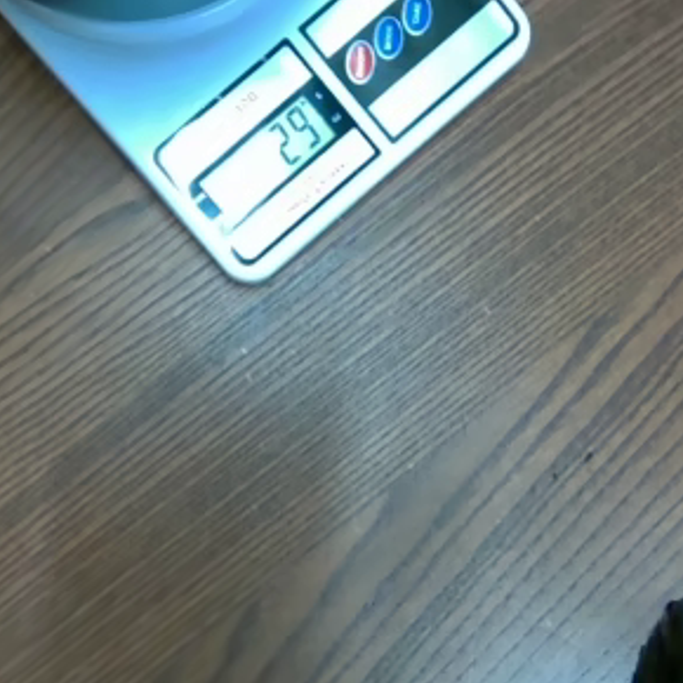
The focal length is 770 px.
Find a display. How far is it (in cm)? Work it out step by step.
Location: (297, 133)
Edges: (216, 203), (321, 112)
Span in pixels = √((321 − 216)² + (203 − 112)²) = 139 px
Real span ≈ 5.3 cm
Distance = focal length × real span / span in pixels = 770 × 5.3 / 139 = 29.4 cm
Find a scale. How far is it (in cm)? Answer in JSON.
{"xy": [267, 97], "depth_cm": 28.6}
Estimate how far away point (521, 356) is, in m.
0.306
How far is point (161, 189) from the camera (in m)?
0.286
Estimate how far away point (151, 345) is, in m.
0.304
